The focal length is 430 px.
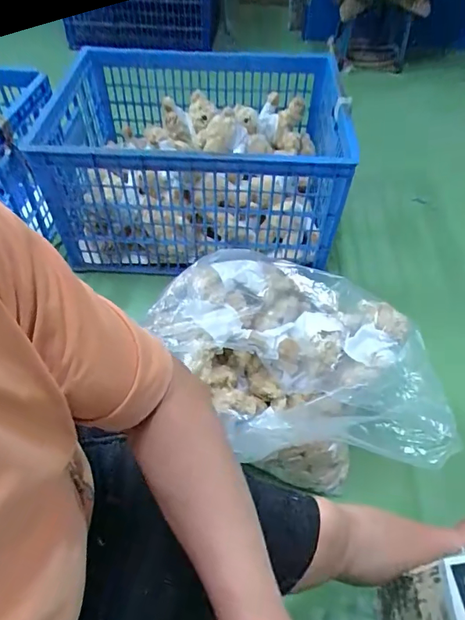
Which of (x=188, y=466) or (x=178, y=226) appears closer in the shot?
(x=188, y=466)

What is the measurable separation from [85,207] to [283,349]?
2.278 ft

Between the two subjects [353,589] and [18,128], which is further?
[18,128]

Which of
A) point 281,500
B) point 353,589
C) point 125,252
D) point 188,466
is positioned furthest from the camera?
point 125,252

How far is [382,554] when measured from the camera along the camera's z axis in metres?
0.668

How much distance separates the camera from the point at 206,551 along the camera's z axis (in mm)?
343

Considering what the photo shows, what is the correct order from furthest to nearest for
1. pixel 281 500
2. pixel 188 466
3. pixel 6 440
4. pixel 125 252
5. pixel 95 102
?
pixel 95 102, pixel 125 252, pixel 281 500, pixel 188 466, pixel 6 440

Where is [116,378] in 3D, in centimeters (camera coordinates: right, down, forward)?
(-8.9, 5.3, 33.4)

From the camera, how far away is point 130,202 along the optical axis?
3.872ft

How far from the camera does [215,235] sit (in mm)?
1275

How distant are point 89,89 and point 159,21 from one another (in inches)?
26.65

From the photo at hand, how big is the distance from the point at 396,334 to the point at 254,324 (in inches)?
11.14

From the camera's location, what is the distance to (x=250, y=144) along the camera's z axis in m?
1.396

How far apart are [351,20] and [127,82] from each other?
927 millimetres

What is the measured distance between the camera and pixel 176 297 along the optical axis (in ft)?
2.847

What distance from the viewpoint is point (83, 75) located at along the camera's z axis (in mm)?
1412

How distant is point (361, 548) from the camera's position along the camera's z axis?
65.0 centimetres

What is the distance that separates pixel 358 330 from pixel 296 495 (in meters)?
0.406

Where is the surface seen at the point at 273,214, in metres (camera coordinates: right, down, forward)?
(0.113, -0.261, 1.194)

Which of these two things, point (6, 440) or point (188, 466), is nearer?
point (6, 440)

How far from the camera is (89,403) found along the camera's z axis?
32.8 cm

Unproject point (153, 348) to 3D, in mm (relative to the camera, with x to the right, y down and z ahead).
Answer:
(-70, 34, 382)

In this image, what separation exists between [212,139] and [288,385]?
77.9 centimetres
